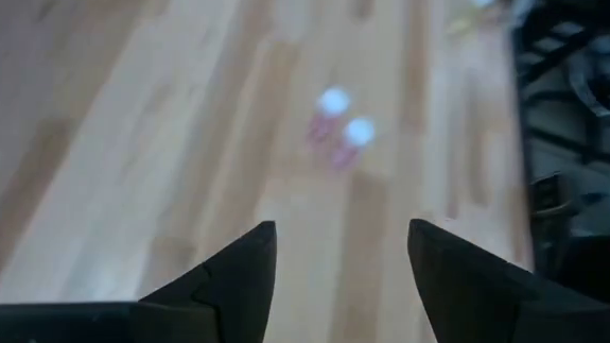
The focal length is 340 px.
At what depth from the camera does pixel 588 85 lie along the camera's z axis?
1.997 meters

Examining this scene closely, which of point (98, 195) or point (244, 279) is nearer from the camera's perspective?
point (244, 279)

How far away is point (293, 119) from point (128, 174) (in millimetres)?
172

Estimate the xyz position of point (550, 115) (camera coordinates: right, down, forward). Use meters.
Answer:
(1.323, -0.304, 1.815)

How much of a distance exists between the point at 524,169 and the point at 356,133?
0.272m

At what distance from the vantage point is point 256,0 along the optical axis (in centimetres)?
43.3

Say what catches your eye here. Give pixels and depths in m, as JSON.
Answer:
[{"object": "table", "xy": [342, 252], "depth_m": 0.333}]

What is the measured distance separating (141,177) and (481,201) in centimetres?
36.9

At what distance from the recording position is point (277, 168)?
350 millimetres

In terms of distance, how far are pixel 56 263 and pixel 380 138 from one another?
0.330 meters

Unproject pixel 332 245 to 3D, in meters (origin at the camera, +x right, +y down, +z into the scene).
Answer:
(0.027, 0.072, 0.333)

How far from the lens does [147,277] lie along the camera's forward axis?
28.1 cm

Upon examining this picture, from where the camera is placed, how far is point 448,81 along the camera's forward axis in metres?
0.468

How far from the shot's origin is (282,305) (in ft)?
0.982

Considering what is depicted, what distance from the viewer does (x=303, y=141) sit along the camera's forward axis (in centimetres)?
37.1

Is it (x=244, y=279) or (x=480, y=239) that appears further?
(x=480, y=239)

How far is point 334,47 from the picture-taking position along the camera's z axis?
1.436 ft

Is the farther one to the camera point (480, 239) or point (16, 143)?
point (480, 239)
